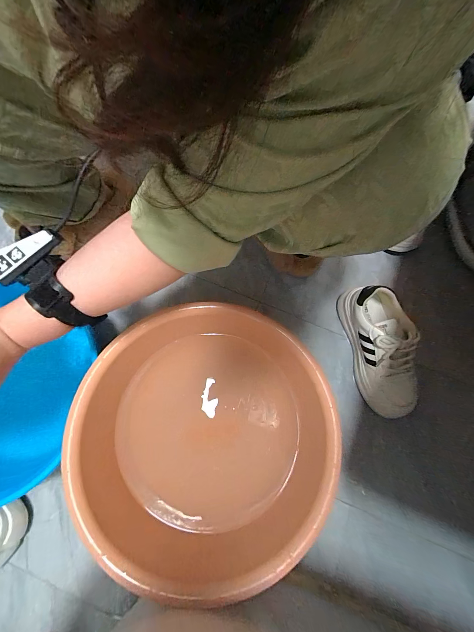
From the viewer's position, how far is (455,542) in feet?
1.484

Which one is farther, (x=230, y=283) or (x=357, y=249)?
(x=230, y=283)

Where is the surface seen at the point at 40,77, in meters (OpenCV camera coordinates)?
(-0.146, -0.177, 0.189)

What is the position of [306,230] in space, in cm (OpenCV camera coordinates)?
(6.9, -8.5, 25.2)

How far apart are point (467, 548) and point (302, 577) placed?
0.961ft

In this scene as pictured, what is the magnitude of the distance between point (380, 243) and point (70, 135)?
1.282ft

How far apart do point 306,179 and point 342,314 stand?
417 mm

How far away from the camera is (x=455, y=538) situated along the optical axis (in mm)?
454

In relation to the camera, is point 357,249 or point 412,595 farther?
point 412,595

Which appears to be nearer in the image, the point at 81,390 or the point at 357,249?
the point at 357,249

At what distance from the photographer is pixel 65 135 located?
31.7 cm

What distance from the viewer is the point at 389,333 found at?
18.32 inches

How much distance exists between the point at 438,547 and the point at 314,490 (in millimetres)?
330

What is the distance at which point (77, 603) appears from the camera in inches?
16.68

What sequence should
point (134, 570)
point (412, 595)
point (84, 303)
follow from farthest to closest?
1. point (412, 595)
2. point (134, 570)
3. point (84, 303)

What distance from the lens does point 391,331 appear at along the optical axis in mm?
466

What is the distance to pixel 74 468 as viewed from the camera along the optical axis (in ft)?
1.150

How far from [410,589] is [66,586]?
1.960 ft

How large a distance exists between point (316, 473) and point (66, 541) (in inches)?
17.97

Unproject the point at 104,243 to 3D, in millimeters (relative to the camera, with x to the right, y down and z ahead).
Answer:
(-127, -70, 245)

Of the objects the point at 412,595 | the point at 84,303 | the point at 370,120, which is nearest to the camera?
the point at 370,120

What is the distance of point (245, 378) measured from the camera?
548 mm

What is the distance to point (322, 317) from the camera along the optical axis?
1.921 feet
